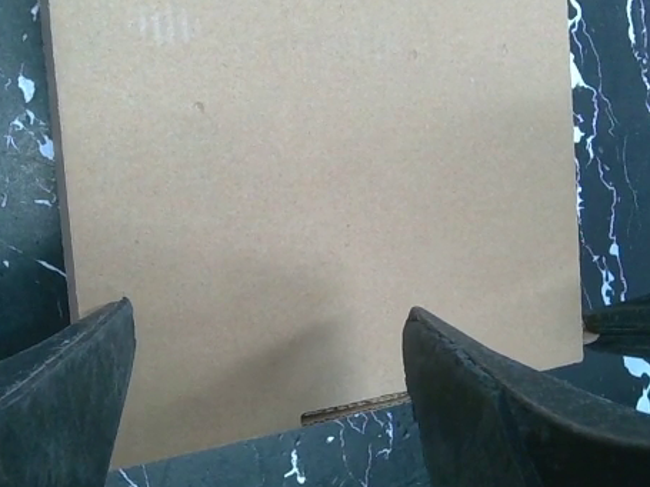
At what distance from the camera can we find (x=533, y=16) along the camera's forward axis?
0.209 metres

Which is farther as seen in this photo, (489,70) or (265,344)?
(489,70)

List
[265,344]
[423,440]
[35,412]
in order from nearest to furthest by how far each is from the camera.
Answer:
[35,412]
[423,440]
[265,344]

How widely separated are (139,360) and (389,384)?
0.263ft

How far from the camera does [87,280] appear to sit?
0.468 ft

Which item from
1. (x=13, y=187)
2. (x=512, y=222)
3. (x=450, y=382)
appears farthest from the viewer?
(x=512, y=222)

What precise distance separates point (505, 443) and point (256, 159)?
10.5 centimetres

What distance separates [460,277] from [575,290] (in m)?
0.054

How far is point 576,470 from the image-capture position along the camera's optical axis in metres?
0.067

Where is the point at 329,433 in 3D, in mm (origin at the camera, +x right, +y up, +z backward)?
(2, -83, -246)

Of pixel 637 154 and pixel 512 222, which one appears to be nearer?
pixel 512 222

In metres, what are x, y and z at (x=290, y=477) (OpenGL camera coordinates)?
(-0.015, -0.100, -0.238)

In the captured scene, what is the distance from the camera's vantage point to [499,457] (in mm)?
88

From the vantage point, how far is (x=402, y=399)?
185mm

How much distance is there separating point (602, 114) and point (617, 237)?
68 mm

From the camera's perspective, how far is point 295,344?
16.9 centimetres

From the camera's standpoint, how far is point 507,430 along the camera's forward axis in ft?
0.279

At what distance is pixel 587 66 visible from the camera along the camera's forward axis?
0.312 meters

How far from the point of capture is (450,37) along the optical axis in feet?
0.631

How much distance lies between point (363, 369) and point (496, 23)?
12.8 centimetres

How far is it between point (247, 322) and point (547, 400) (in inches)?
3.69

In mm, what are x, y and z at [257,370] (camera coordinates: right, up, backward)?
(-20, -37, -163)

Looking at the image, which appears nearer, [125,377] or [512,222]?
[125,377]
